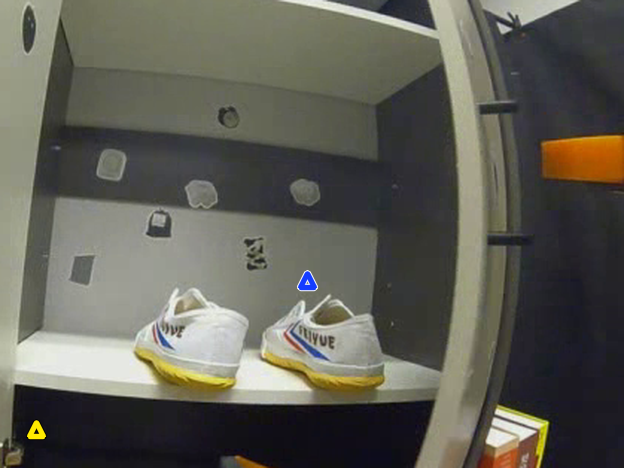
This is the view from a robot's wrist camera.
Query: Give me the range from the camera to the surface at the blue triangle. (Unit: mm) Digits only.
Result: 750
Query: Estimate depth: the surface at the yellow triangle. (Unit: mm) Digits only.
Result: 531
